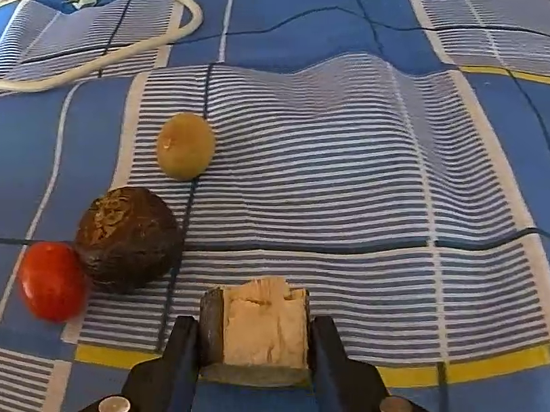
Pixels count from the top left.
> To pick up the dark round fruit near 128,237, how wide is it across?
About 1.5 inches.
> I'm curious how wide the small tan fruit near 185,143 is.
About 1.0 inches.
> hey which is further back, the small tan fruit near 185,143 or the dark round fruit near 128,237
The small tan fruit.
